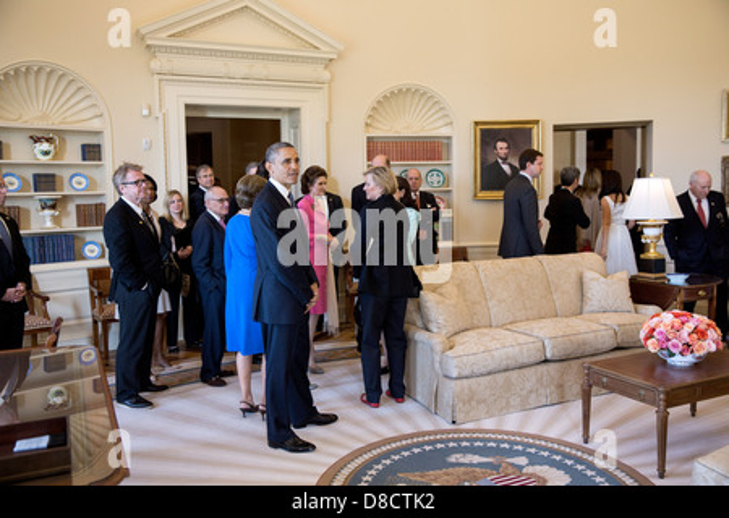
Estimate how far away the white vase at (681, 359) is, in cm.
377.0
